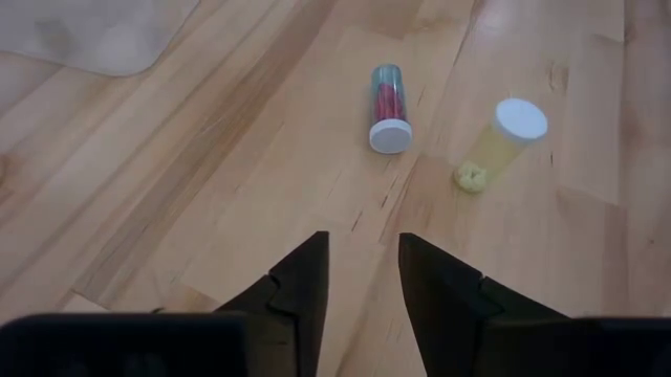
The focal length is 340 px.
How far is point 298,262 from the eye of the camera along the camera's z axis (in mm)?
82

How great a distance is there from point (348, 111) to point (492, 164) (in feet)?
0.343

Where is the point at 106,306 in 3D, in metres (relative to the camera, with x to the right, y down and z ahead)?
(-0.116, 0.057, 0.168)

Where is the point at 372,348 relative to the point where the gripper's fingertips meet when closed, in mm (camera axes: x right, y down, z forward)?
(8, 60, 61)

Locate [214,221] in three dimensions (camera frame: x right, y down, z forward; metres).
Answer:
(-0.071, 0.017, 0.195)

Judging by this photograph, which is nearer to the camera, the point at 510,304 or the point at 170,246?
the point at 510,304

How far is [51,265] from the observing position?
0.572 feet

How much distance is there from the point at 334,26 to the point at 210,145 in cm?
15.5

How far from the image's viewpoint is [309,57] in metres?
0.269

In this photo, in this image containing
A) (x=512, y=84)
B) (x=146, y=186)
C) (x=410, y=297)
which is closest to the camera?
(x=410, y=297)

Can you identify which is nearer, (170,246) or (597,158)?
(170,246)

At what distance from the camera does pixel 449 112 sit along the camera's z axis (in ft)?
0.836

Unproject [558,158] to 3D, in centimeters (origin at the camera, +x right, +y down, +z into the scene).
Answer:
(15.9, -2.4, 24.3)

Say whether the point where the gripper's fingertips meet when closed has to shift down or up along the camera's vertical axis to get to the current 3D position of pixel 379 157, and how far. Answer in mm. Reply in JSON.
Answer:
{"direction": "up", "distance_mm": 42}

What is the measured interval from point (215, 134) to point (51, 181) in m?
0.096

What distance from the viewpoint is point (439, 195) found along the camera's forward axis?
0.219 meters

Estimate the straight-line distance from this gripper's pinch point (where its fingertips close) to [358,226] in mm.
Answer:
93

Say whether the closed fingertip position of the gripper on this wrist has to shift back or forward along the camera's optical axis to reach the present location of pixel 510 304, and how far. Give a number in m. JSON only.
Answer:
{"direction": "back", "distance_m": 0.047}

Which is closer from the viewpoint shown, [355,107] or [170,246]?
[170,246]

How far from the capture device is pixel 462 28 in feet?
1.003

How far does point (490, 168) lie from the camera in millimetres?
200

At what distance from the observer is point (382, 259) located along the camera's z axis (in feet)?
0.638

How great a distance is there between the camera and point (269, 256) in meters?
0.189

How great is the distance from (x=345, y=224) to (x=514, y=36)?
9.83 inches

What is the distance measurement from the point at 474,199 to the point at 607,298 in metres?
0.093

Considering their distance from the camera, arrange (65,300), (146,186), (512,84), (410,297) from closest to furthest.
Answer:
(410,297)
(65,300)
(146,186)
(512,84)
